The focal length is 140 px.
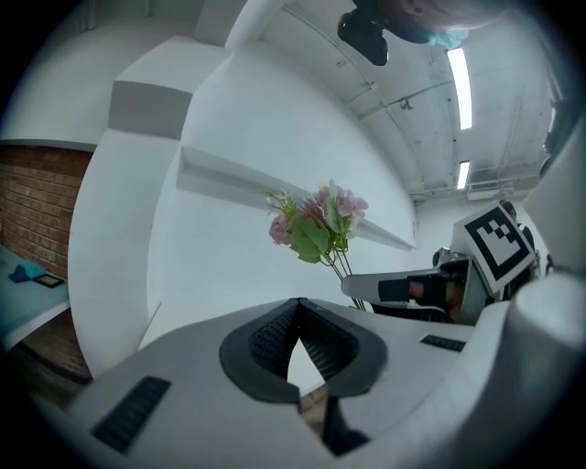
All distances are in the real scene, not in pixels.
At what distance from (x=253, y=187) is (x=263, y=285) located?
0.59 meters

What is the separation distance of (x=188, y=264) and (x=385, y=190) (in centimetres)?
231.9

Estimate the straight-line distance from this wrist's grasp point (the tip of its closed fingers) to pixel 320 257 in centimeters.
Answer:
6.6

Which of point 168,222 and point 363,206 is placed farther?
point 168,222

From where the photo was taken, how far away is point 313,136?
92.2 cm

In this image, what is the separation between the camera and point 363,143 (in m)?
1.50

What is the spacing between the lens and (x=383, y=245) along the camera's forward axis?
181.9cm

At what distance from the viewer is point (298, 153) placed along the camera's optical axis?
806 millimetres

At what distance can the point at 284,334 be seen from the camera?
3.30 inches

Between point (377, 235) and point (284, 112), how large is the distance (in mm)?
1757

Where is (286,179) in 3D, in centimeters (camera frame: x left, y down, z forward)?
(4.5, -29.4, 73.4)

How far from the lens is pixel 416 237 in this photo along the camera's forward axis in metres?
3.16

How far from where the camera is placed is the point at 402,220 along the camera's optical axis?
2.22 metres

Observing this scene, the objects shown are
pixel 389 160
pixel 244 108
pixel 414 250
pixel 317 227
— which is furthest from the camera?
pixel 414 250

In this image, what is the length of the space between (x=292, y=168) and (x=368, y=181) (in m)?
1.05

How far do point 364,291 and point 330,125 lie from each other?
147.8 centimetres

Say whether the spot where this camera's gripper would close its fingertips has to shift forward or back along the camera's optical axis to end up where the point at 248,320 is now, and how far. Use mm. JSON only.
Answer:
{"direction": "back", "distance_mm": 37}

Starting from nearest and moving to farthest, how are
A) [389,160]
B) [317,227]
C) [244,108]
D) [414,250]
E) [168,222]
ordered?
1. [317,227]
2. [168,222]
3. [244,108]
4. [389,160]
5. [414,250]

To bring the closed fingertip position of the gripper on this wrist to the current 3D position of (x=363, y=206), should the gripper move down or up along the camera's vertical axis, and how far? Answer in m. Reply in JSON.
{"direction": "up", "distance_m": 0.088}

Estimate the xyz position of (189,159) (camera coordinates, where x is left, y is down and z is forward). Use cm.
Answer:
(51.8, -36.5, 54.4)

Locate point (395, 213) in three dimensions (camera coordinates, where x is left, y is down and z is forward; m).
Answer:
(-1.612, -0.307, 1.918)

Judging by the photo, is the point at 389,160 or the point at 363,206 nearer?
the point at 363,206

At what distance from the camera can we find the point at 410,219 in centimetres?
279.9

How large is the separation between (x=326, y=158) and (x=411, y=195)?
13.355 feet

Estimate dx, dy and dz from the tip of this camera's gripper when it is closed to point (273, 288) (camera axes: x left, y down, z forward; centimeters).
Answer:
(13.6, 28.3, 69.6)

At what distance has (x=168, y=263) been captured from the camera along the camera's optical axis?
0.51 m

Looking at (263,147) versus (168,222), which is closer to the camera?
(168,222)
